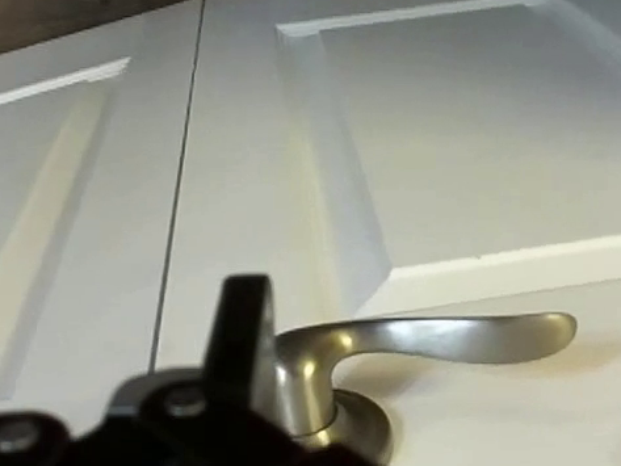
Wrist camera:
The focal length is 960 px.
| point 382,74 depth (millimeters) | 837 |
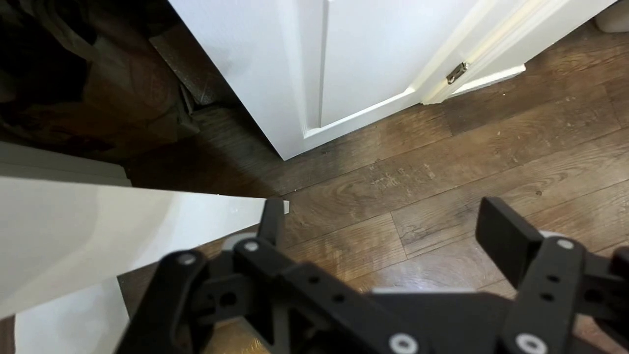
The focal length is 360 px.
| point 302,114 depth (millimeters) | 657 |
